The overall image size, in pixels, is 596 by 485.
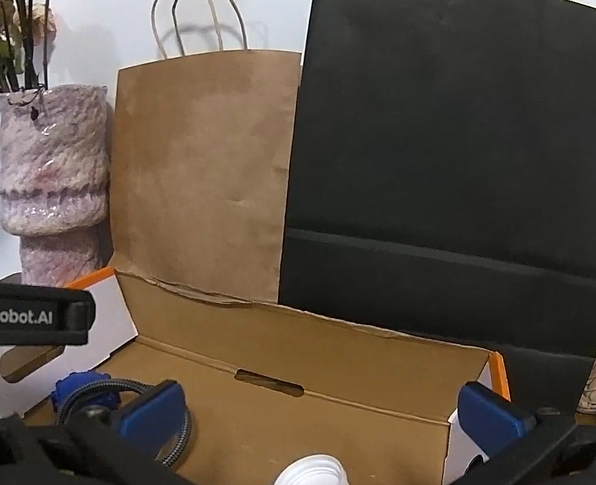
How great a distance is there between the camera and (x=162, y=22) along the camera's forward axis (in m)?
0.408

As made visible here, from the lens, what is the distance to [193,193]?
0.366 metres

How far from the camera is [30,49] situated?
0.310 metres

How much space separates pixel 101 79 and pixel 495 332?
1.628 ft

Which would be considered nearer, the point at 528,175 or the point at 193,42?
the point at 528,175

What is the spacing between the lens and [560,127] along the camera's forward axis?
237 mm

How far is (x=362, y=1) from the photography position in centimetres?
25.9

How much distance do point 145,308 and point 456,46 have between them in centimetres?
32.9

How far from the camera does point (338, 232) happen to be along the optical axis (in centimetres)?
29.7

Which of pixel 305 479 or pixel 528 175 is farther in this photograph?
pixel 528 175

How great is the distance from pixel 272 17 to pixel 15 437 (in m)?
0.413

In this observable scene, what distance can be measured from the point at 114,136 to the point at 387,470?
0.406 metres

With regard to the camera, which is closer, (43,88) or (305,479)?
(305,479)

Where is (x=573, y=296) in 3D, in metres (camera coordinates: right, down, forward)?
(0.200, 0.035, 0.256)

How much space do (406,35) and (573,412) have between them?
322mm

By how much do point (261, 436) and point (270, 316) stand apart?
0.090m

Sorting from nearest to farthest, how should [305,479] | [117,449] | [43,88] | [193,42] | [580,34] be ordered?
1. [117,449]
2. [305,479]
3. [580,34]
4. [43,88]
5. [193,42]

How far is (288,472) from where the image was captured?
0.202 m

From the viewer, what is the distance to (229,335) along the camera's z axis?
1.093 feet

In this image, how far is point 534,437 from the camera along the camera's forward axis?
69mm

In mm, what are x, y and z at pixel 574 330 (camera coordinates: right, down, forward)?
(207, 61, 260)

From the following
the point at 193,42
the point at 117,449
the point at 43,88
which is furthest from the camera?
the point at 193,42

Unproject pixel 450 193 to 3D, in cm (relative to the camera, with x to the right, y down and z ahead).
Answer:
(10.3, -3.4, 27.1)
